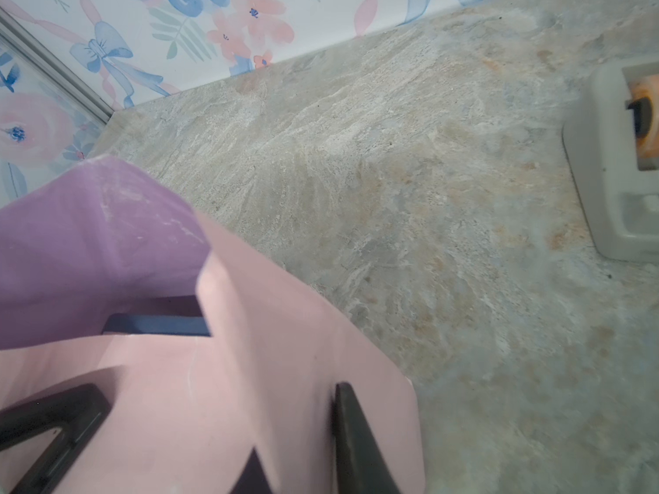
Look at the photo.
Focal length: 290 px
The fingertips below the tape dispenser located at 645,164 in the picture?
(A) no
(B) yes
(B)
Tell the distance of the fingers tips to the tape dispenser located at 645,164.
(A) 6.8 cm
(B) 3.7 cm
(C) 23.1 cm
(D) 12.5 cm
(C)
